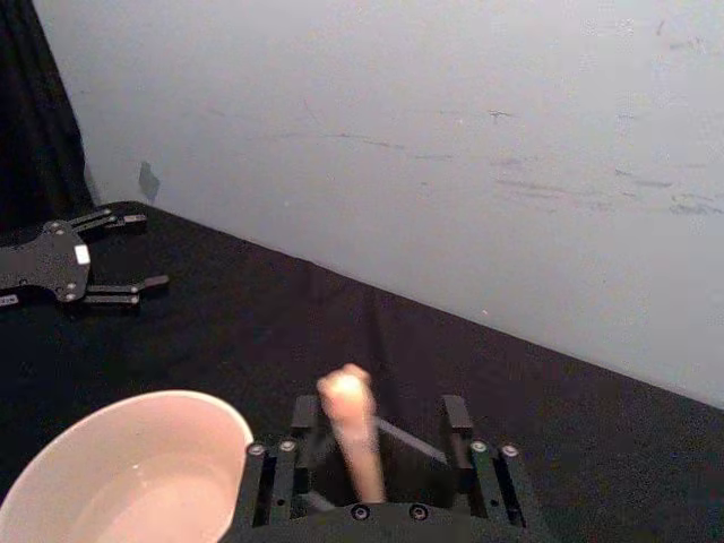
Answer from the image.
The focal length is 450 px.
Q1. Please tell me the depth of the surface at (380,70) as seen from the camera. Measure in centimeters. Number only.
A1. 44.0

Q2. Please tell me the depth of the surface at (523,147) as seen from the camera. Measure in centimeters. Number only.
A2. 39.1

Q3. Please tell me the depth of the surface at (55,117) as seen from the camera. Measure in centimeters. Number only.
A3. 80.9

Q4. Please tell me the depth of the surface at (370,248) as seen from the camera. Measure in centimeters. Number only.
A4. 54.5

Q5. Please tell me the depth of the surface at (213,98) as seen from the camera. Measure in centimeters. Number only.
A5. 59.6

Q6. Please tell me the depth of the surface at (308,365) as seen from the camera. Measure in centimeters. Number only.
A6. 43.0

